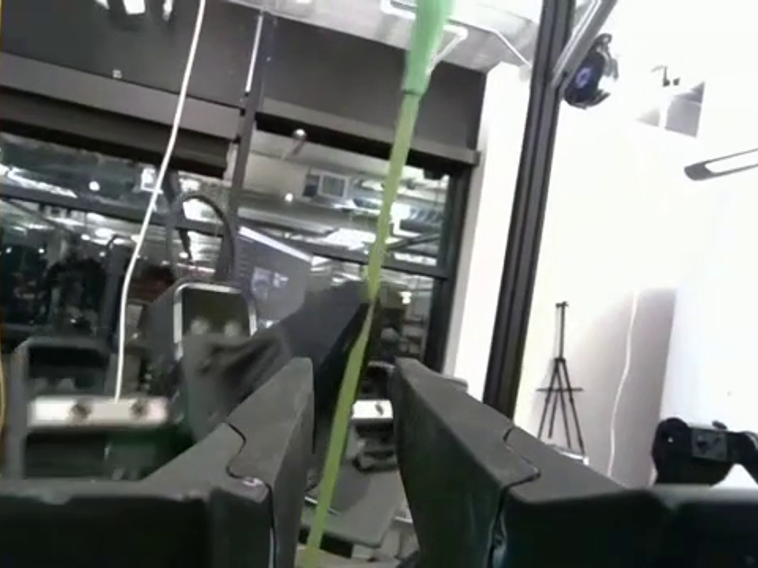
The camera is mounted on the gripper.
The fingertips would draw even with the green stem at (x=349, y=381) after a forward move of 0.046m.
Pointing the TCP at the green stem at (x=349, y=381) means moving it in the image down.
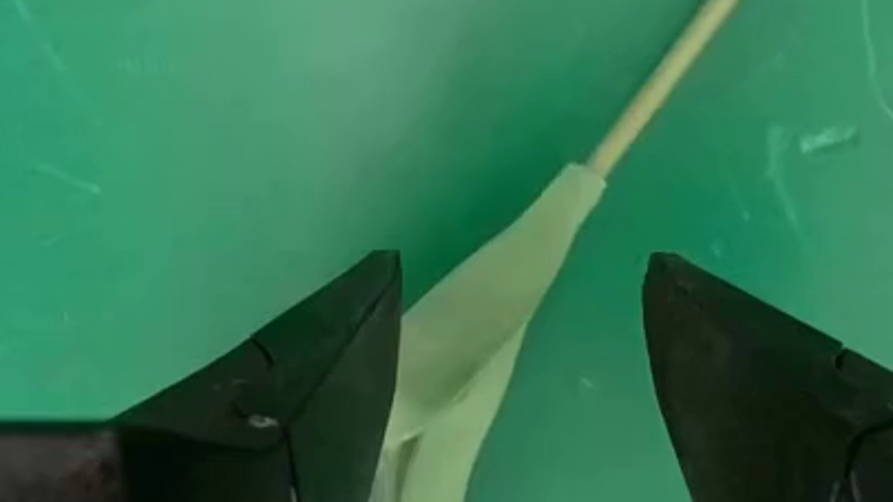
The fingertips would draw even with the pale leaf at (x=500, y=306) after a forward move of 0.017m.
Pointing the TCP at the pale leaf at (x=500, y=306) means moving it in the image down.
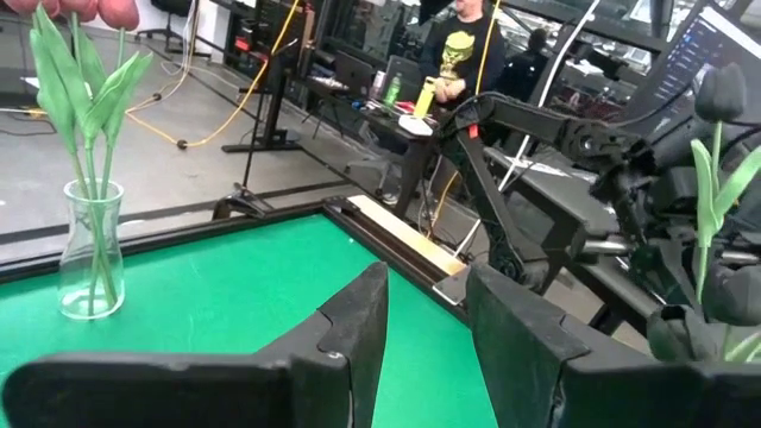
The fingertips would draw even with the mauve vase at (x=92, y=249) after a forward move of 0.256m.
